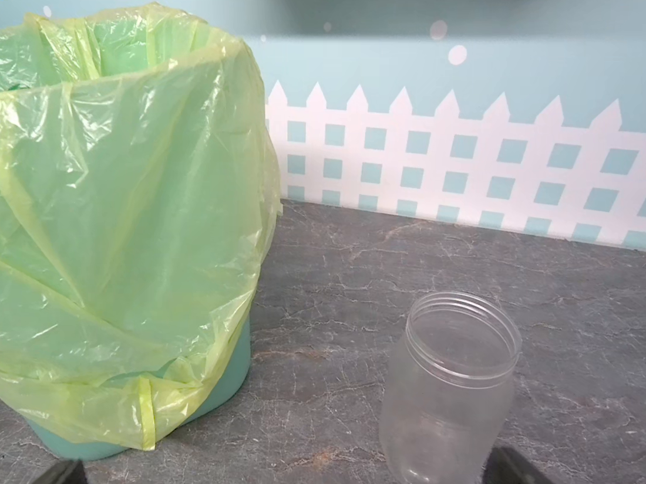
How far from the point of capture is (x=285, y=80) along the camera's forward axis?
597mm

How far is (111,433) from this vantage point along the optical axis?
228mm

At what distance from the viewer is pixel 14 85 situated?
286 mm

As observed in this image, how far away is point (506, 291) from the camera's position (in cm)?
47.8

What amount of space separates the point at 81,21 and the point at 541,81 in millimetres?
515

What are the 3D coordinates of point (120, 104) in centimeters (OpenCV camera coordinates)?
(-8.7, -5.5, 16.3)

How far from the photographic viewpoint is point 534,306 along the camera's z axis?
0.461m

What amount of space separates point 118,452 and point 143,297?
16.2 centimetres

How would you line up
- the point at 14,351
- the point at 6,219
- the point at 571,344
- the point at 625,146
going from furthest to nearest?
the point at 625,146
the point at 571,344
the point at 14,351
the point at 6,219

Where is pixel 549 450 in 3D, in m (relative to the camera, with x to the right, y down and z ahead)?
(0.176, 0.154, 0.324)

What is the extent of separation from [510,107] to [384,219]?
0.205m

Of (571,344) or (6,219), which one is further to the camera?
(571,344)

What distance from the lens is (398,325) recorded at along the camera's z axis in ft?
1.396

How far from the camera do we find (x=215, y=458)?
29.5 cm

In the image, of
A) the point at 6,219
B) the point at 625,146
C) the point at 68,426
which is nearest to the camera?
the point at 6,219

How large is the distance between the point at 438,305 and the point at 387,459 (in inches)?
4.49

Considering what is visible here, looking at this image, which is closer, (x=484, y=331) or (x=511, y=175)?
(x=484, y=331)

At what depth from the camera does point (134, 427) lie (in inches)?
9.21

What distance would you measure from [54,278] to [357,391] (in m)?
0.264

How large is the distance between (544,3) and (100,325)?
1.839 ft

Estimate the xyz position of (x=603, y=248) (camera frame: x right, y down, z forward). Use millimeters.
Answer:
(355, 10, 554)

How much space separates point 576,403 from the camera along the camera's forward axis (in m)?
0.362

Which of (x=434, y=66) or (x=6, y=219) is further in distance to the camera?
(x=434, y=66)
